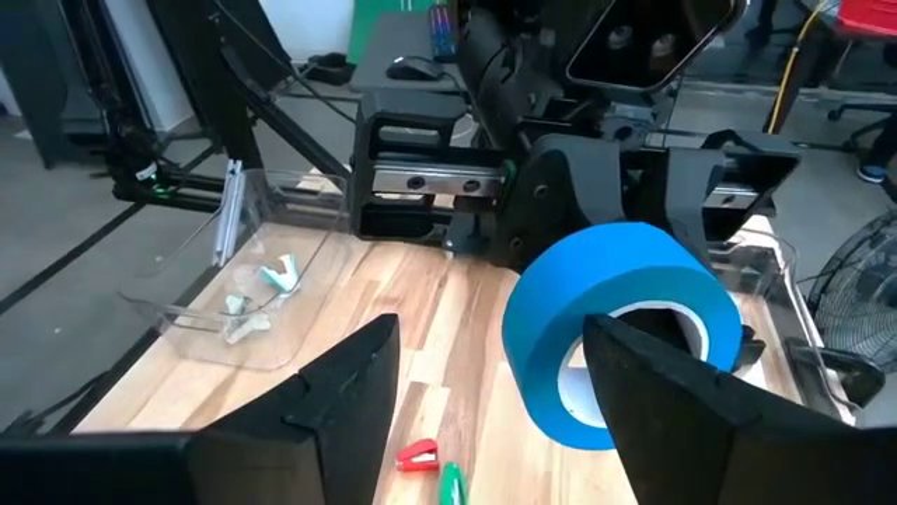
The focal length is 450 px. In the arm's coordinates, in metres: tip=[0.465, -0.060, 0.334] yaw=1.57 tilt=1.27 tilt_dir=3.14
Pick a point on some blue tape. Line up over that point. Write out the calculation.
Blue tape: pixel (615, 293)
Going straight down, the gripper lands at: (497, 361)
Error right in the picture: about 0.027 m
Error up in the picture: about 0.004 m
Picture right, in the arm's axes = (cos(yaw), sin(yaw)) = (cos(1.57), sin(1.57)) = (0.001, 1.000)
Picture up, in the arm's axes = (-sin(yaw), cos(yaw)) = (-1.000, 0.001)
Move = error right * picture right + error up * picture up = 0.027 * (0.001, 1.000) + 0.004 * (-1.000, 0.001) = (-0.004, 0.027) m
Target = tip + move = (0.465, -0.060) + (-0.004, 0.027) = (0.461, -0.033) m
Distance to move = sqrt((-0.004)^2 + 0.027^2) = 0.027 m
Already lined up (within 0.02 m)? 0.027 >= 0.02, so no
